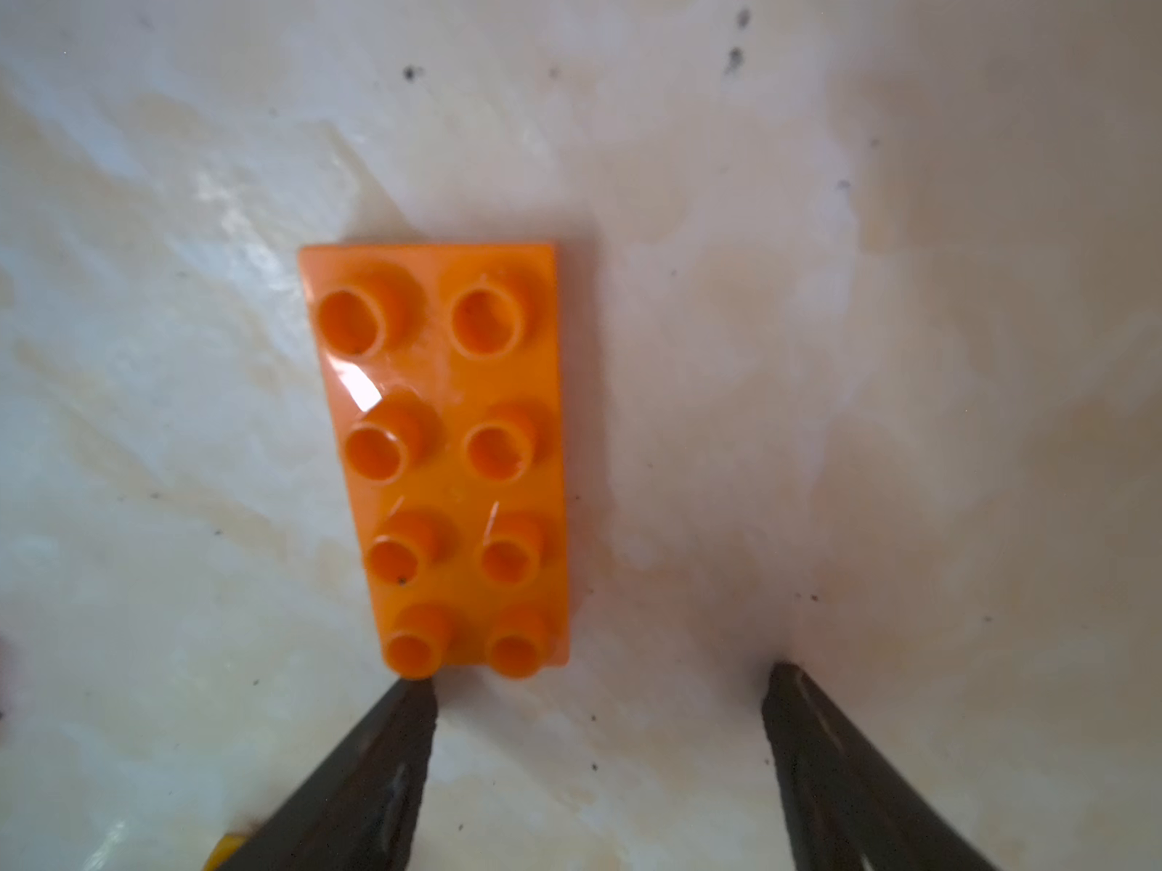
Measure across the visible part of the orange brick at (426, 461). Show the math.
True size ≈ 3.1 cm
Edges: (343, 465), (563, 457)
Size in pixels = √((563 − 343)² + (465 − 457)²) = 220 px
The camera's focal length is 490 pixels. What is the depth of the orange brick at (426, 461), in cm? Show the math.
Depth = focal length × true size ÷ size in pixels = 490 × 3.1 ÷ 220 = 6.9 cm
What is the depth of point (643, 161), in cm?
6.6
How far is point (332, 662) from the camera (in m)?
0.097
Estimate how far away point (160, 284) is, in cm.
7.1
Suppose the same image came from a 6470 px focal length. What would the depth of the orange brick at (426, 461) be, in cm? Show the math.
Depth = focal length × true size ÷ size in pixels = 6470 × 3.1 ÷ 220 = 91.2 cm
